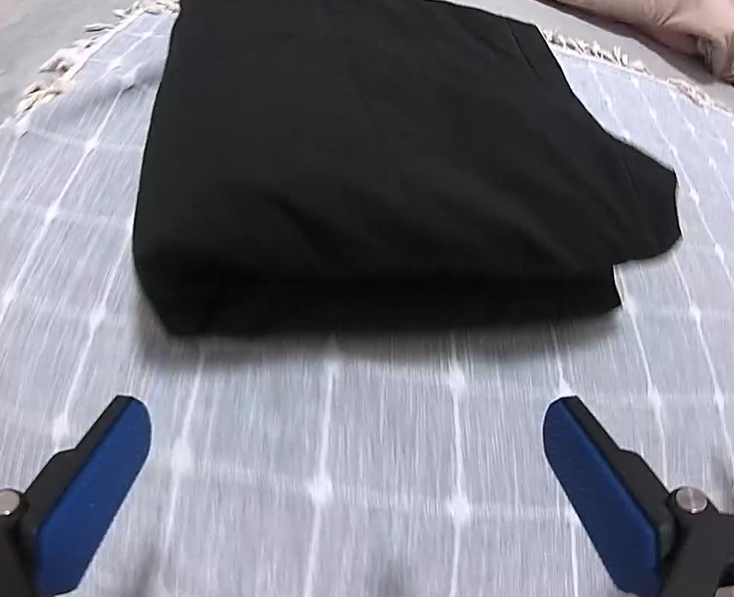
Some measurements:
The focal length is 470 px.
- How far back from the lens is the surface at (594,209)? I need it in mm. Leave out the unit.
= 196
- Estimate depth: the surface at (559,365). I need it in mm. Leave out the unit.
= 247
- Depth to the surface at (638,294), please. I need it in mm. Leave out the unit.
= 286
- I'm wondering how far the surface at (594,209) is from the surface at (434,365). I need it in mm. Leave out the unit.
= 109
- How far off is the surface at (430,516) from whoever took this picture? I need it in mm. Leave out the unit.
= 195
